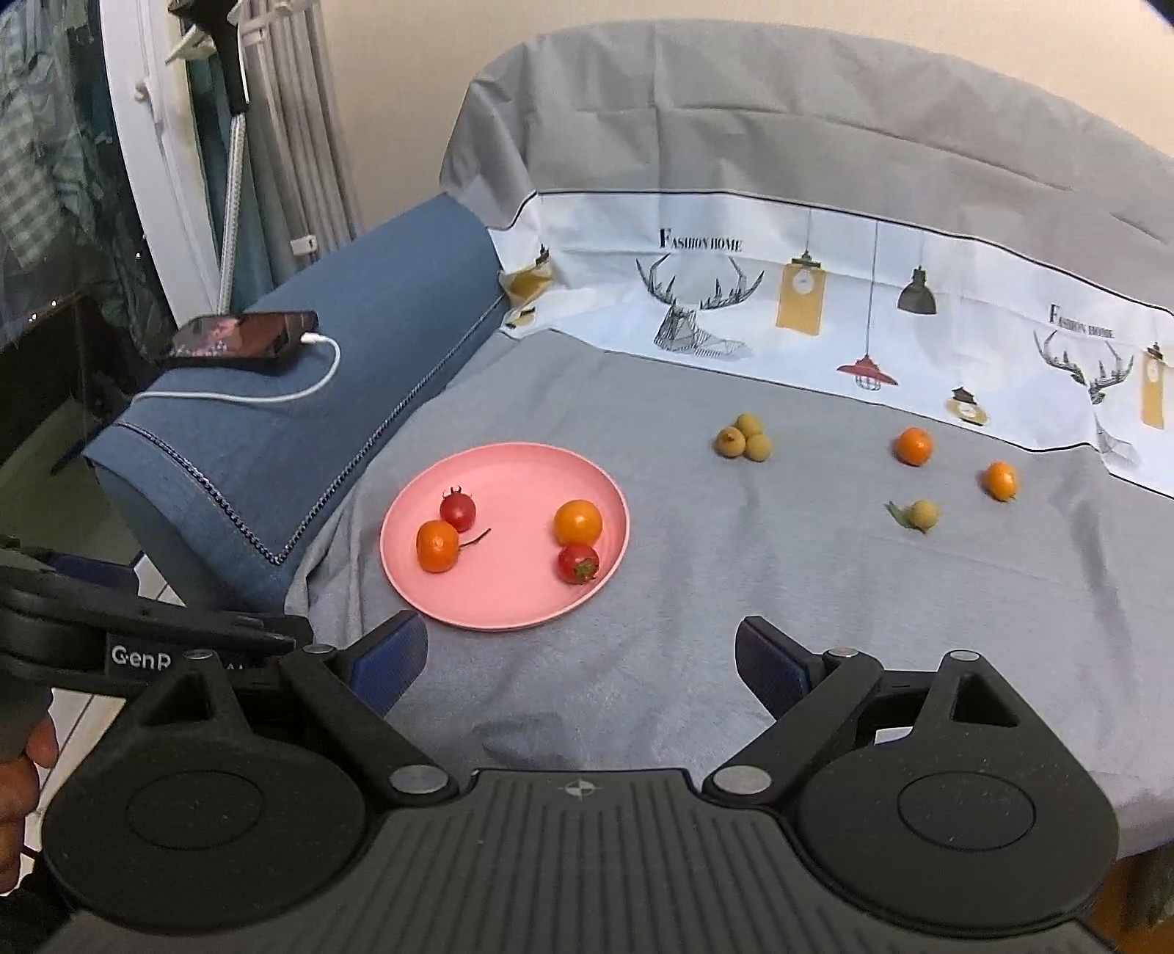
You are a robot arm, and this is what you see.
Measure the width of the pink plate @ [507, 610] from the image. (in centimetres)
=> Around 19.8 centimetres.
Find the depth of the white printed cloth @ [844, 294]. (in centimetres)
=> Around 65.5 centimetres.
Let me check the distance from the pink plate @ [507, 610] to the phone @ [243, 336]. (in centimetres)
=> Around 32.4 centimetres.
